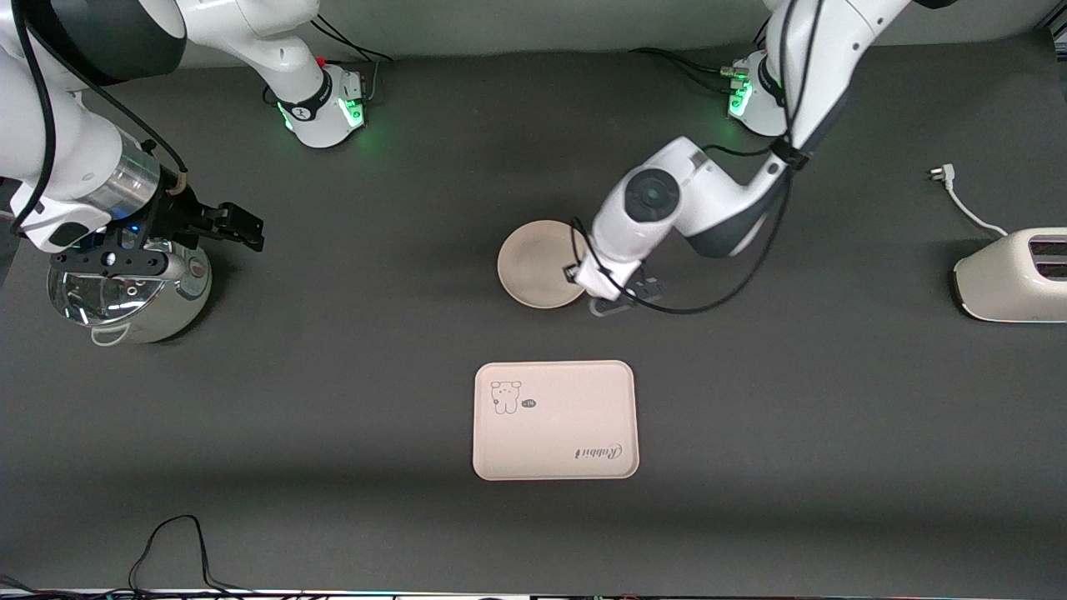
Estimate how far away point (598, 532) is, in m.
0.961
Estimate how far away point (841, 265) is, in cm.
110.9
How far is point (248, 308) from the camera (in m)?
1.133
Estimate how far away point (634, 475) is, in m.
0.984
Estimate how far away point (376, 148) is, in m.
1.261
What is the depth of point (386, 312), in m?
1.118
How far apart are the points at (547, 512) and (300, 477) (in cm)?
46.1
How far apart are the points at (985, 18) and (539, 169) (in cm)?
108.8
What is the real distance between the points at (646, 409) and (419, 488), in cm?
44.5
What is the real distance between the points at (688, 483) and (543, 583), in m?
0.308
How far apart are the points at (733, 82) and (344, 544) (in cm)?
126.7
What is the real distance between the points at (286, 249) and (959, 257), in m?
1.401
